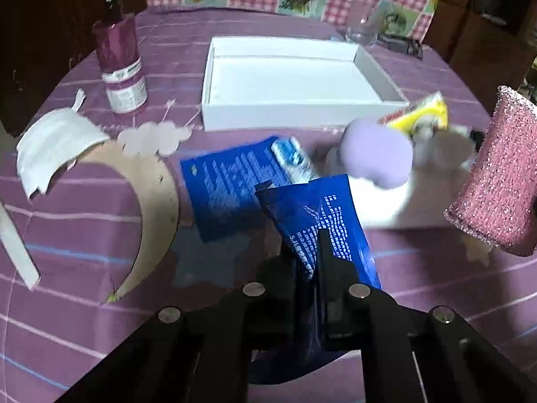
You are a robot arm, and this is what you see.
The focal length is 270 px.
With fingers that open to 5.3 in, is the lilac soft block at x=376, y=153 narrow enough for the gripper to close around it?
yes
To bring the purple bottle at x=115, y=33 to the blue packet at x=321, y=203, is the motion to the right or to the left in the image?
right
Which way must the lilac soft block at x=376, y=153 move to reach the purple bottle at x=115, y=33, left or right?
left
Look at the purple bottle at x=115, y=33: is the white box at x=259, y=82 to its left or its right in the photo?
right
